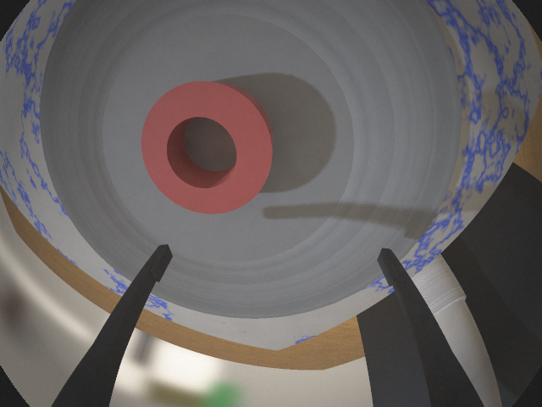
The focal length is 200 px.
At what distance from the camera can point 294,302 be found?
0.466 feet

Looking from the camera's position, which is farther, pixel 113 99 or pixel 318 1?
pixel 113 99

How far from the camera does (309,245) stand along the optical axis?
12.6cm

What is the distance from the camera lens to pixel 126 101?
0.077 metres

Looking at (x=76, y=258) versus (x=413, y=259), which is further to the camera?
(x=76, y=258)

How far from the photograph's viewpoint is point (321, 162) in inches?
3.81

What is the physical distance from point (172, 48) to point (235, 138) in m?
0.060

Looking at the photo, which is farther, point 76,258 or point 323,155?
point 76,258

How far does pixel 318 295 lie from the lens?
13.6 centimetres

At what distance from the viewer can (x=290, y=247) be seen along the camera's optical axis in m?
0.130

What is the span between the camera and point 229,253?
0.444ft

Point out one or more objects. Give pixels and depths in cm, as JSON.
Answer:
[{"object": "plate", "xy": [323, 112], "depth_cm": 8.3}]

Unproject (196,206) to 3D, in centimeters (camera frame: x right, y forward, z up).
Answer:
(-3.6, 9.0, -0.1)

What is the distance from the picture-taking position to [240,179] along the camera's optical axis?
0.082 meters

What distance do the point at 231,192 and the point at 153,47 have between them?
0.086 m

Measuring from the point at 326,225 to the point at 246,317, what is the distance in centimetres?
10.9

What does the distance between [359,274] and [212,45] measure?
16.0 centimetres

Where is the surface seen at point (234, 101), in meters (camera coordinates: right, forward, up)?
(-0.014, 0.065, 0.038)
